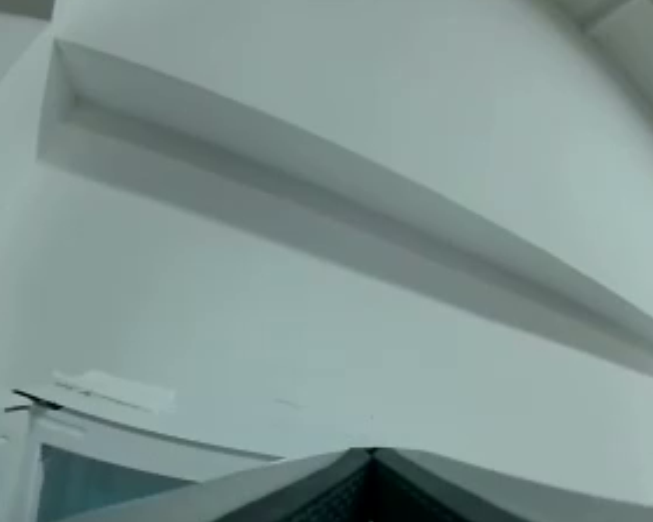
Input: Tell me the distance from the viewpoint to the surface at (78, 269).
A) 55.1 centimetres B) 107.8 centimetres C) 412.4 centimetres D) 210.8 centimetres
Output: A
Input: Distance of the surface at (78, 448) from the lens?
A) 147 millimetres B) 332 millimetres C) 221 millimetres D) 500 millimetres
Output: C
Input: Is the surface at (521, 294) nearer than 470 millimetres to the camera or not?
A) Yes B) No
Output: B
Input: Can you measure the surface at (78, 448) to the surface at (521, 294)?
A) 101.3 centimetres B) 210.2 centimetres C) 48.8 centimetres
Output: A
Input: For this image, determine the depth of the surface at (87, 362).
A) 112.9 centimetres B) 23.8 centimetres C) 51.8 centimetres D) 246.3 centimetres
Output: C
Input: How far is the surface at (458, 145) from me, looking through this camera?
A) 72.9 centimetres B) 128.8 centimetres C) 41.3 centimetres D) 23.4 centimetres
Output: A
